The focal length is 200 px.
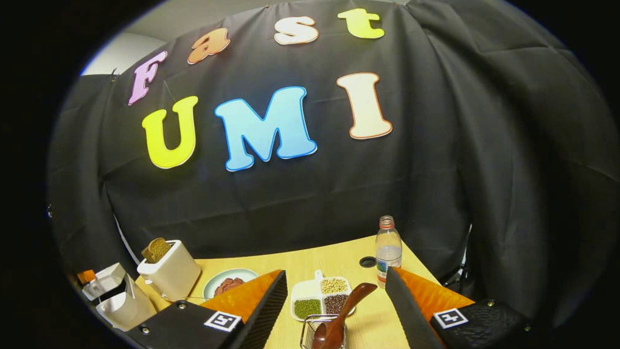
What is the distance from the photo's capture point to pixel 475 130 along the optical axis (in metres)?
0.49

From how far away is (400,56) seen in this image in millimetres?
643

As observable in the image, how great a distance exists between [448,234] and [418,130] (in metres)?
0.49

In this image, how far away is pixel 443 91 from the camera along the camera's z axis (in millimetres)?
591

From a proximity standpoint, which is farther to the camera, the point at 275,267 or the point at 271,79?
the point at 271,79

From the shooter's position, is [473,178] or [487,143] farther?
[473,178]

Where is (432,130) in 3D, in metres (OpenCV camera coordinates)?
(0.460, -0.206, 0.631)

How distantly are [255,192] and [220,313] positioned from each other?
66.4cm

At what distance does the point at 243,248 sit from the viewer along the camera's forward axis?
0.73 metres

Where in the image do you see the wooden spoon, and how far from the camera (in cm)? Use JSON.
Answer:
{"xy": [339, 323], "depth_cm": 21.6}

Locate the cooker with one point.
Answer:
[123,308]

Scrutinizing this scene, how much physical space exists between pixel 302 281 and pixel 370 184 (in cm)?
45.7

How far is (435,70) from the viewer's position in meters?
0.59

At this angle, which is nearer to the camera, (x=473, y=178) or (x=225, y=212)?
(x=473, y=178)

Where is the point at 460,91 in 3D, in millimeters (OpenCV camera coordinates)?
(555, -385, 525)

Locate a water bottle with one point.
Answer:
(388, 248)

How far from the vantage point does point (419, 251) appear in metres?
0.66

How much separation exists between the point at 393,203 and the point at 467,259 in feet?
1.44

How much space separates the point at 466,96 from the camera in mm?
507

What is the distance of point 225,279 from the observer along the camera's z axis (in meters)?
0.51
